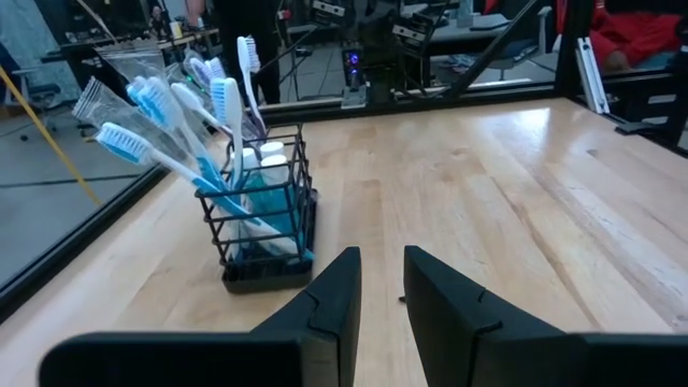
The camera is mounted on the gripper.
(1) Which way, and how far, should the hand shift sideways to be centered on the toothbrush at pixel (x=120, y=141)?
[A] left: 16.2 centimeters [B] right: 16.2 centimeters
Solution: A
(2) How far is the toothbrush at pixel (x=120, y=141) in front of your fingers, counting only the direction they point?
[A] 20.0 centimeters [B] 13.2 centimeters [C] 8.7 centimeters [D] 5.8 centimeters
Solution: B
